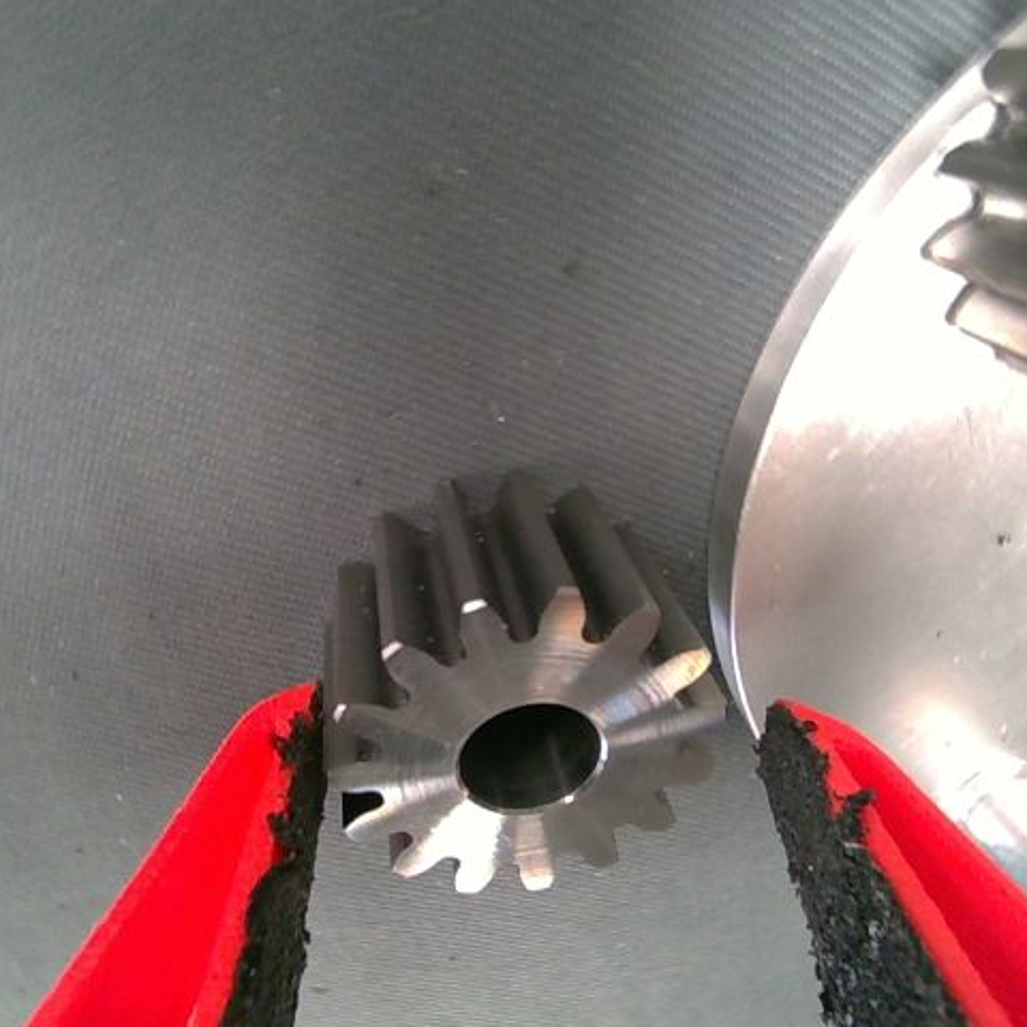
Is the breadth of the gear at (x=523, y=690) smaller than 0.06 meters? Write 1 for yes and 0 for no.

1

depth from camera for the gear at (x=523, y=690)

about 0.081 meters

